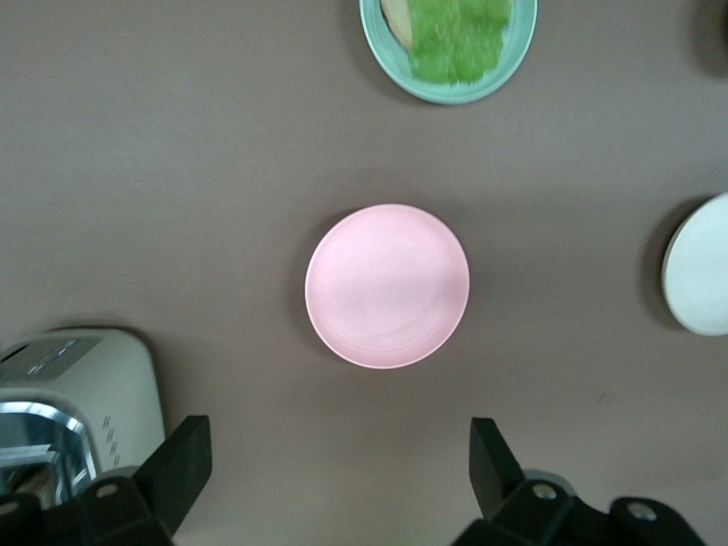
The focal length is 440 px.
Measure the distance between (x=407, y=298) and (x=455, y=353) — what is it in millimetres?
104

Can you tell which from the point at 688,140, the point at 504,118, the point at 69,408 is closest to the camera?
the point at 69,408

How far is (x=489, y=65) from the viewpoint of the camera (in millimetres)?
494

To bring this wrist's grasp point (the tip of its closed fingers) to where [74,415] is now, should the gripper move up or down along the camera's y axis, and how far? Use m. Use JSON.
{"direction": "down", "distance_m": 0.046}

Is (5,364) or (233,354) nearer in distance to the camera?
(5,364)

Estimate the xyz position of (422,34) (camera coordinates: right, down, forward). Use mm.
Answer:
(58, -255, 460)

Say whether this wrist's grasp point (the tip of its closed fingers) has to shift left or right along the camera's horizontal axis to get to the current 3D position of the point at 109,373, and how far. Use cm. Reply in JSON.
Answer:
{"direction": "left", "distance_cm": 23.5}

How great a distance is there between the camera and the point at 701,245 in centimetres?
59.9

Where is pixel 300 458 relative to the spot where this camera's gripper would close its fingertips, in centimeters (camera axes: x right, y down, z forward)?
(-7.7, 17.4, 41.0)

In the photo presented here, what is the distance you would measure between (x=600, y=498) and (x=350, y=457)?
40.6cm

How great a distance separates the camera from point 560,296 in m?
0.59

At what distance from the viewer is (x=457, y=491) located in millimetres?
628

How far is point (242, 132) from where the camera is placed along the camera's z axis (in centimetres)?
47.8

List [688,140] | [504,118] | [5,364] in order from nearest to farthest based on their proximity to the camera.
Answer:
[5,364]
[504,118]
[688,140]

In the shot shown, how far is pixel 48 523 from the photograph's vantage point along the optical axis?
10.0 centimetres

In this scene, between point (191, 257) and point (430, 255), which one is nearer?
point (191, 257)

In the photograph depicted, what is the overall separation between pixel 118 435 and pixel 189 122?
317mm

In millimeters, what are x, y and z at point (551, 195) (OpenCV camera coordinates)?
(233, -105, 557)

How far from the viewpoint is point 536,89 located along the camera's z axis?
524mm

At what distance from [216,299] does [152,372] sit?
0.11 m

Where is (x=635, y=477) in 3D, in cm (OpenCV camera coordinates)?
(41.7, 31.1, 68.1)

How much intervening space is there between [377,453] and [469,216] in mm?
335

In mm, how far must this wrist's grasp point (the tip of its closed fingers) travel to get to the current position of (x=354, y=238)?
371

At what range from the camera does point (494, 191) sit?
543 millimetres

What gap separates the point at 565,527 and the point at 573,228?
54.1 centimetres

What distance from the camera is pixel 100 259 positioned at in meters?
0.48
